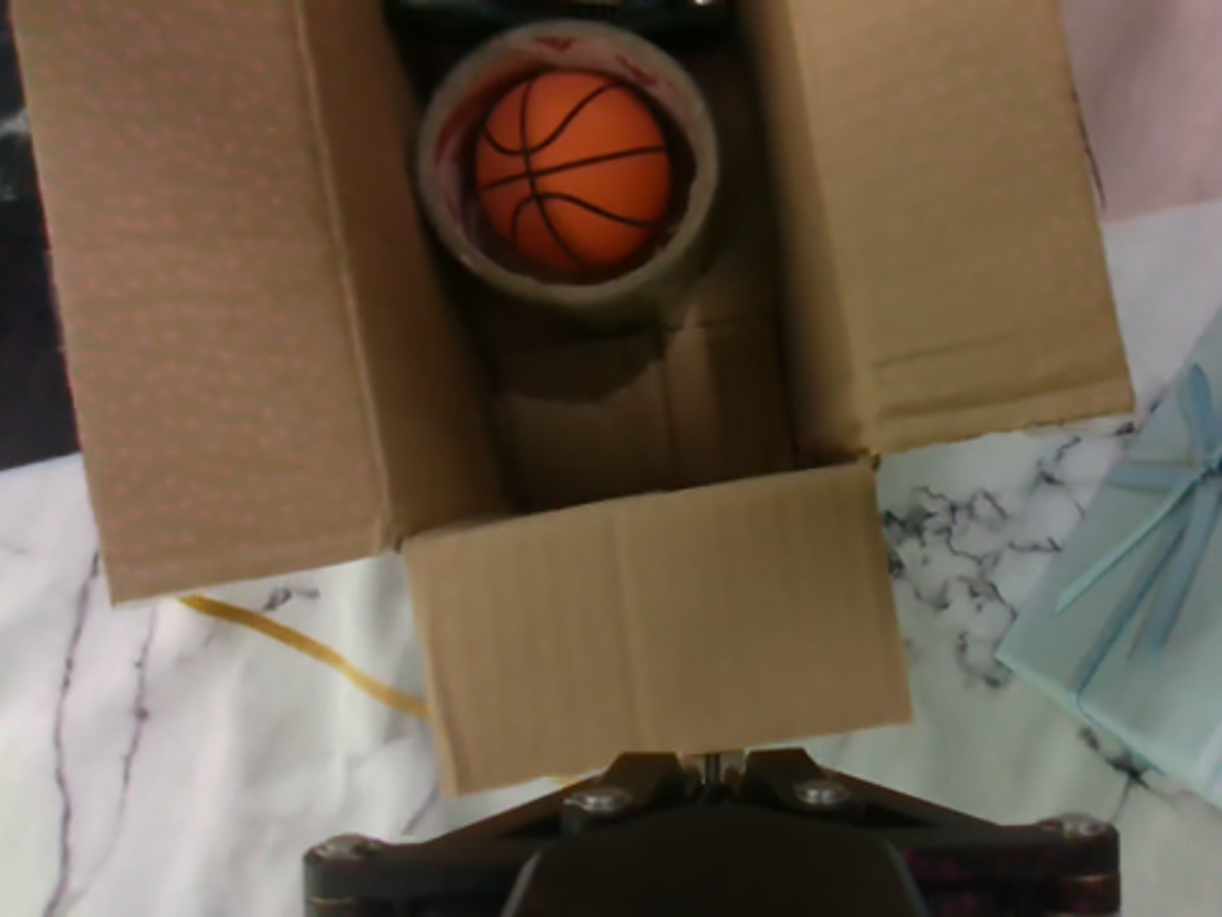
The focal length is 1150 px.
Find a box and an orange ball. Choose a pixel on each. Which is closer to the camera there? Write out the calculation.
Box: at (650, 620), depth ≈ 25.2 cm
Orange ball: at (568, 149), depth ≈ 33.9 cm
Depths: 25.2 < 33.9
Closer to the camera: box
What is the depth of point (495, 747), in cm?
25.1
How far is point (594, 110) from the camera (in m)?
0.34
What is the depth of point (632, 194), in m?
0.35
